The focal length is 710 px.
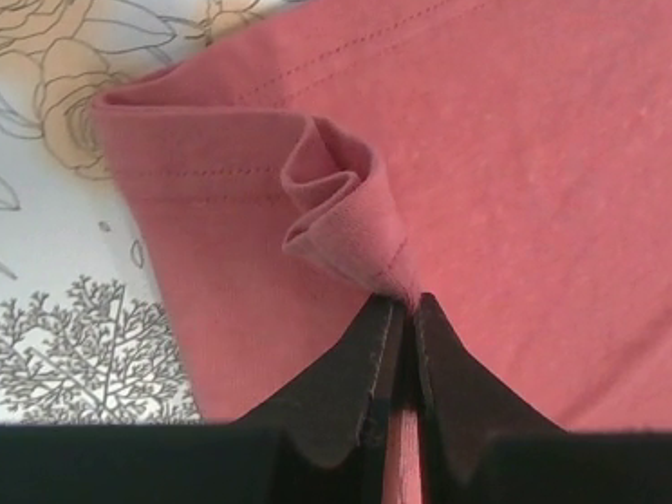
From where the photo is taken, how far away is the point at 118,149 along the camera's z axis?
0.172 metres

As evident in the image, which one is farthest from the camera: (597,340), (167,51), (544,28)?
(597,340)

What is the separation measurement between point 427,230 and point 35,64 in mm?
111

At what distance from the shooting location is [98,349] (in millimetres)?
198

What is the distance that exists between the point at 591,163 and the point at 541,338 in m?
0.064

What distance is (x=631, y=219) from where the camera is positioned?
233 millimetres

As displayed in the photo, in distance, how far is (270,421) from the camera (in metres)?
0.082

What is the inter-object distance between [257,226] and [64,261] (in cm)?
4.9

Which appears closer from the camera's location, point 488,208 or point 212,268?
point 212,268

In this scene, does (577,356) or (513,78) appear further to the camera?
(577,356)

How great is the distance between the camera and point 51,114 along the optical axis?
0.170 meters

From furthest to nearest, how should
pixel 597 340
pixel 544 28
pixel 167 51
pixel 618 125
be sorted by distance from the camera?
pixel 597 340
pixel 618 125
pixel 544 28
pixel 167 51

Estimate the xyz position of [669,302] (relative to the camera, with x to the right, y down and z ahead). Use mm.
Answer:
(125, 19, 255)

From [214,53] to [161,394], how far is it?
0.098m

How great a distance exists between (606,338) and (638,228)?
44 mm

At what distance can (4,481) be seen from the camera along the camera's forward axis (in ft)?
0.112

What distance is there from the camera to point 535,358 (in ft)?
0.806

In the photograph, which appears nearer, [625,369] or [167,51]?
[167,51]

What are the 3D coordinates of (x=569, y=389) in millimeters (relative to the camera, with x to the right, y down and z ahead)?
(87, 51, 257)

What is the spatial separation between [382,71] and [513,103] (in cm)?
4.3

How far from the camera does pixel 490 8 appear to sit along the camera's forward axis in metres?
0.188

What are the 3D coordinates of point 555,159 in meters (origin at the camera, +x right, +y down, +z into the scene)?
(0.068, -0.029, 0.214)

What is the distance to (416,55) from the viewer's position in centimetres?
18.7
